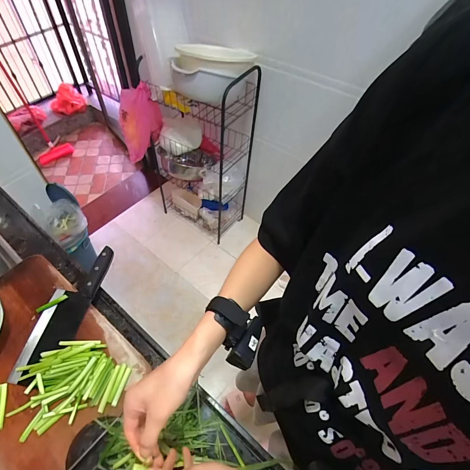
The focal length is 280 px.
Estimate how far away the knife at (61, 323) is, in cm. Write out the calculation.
Edge pixels: (109, 247), (10, 382)
True span parallel to the image plane ≈ 32.8 cm
Span in pixels = √((109 − 10)² + (382 − 247)²) = 167 px
Depth = focal length × true span / span in pixels = 280 × 32.8 / 167 = 55.0 cm
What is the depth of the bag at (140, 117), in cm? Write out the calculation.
Edge pixels: (124, 89), (142, 159)
True span parallel to the image plane ≈ 34.7 cm
Span in pixels = √((142 − 124)² + (159 − 89)²) = 72 px
Depth = focal length × true span / span in pixels = 280 × 34.7 / 72 = 134.9 cm
